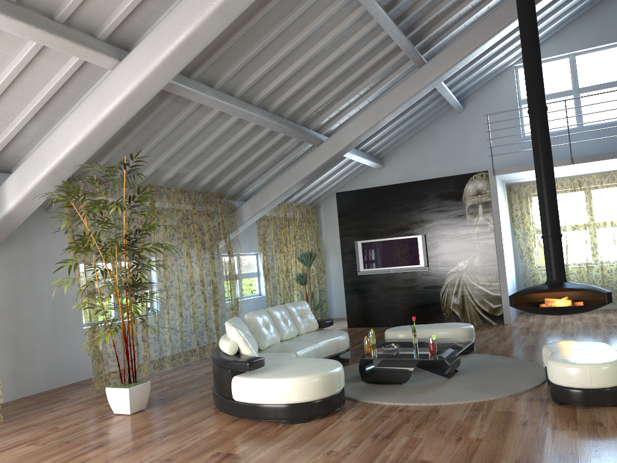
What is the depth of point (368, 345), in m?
5.498
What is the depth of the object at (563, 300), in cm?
679.6
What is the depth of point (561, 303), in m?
6.663
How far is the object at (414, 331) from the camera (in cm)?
575.1
